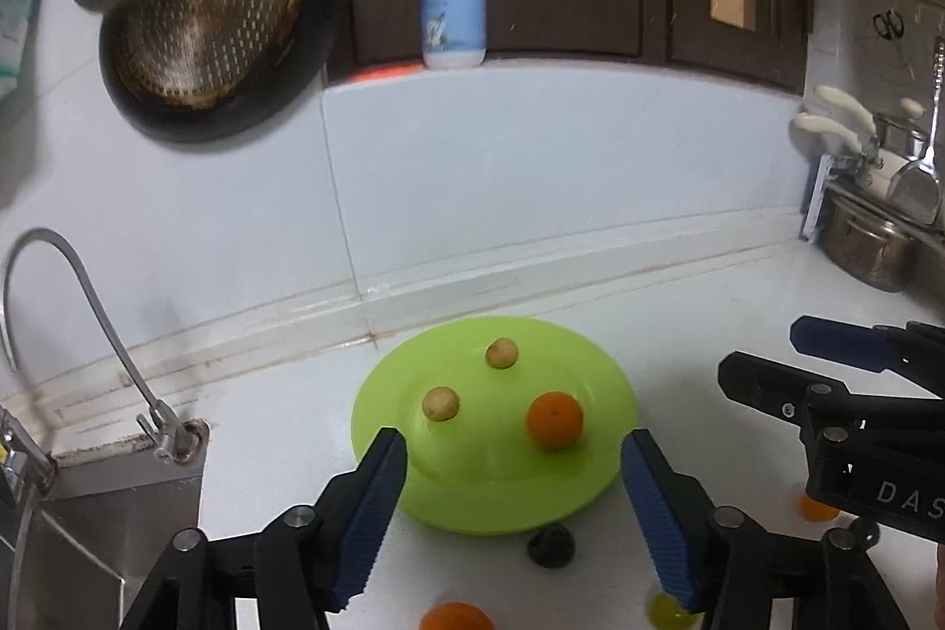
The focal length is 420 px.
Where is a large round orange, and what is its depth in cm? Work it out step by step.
Position in the image: (554, 418)
Opposite edges: (554, 391), (554, 450)
Span in the image = 450 − 391 = 59 px
True span ≈ 4.1 cm
Distance = focal length × true span / span in the image = 420 × 4.1 / 59 = 29.2 cm
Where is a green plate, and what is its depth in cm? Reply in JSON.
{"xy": [478, 476], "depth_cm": 27.4}
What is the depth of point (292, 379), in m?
0.363
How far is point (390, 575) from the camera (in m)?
0.219
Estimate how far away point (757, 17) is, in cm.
42.0
